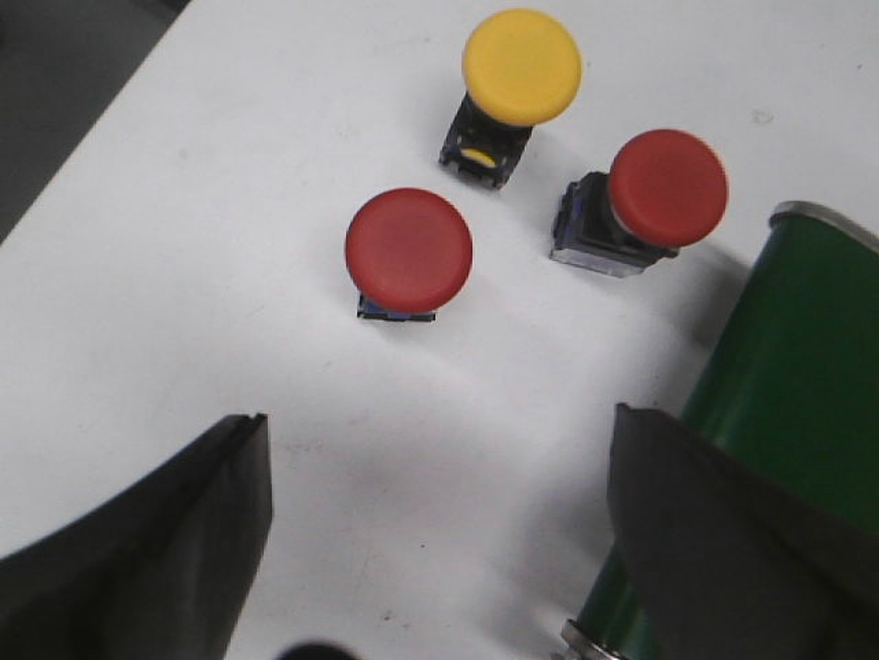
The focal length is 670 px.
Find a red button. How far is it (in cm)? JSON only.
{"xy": [407, 244], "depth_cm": 19.7}
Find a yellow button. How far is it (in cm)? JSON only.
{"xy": [519, 54], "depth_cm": 21.1}
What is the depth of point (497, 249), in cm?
27.9
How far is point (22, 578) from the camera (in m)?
0.066
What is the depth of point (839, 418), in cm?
21.1
